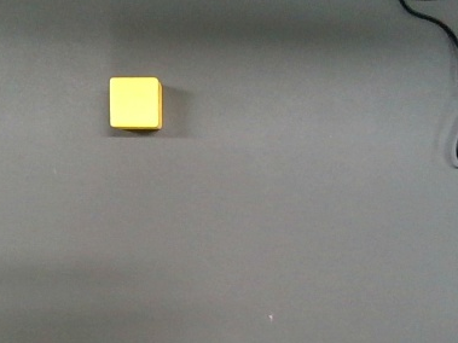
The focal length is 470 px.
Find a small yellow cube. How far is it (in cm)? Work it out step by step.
Position in the image: (134, 96)
Opposite edges: (135, 77), (135, 129)
Size in pixels = 129 - 77 = 52 px
True size ≈ 5.2 cm
Depth = focal length × true size / size in pixels = 470 × 5.2 / 52 = 47.0 cm
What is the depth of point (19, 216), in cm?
56.4
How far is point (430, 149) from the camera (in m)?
0.519
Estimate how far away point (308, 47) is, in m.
0.509
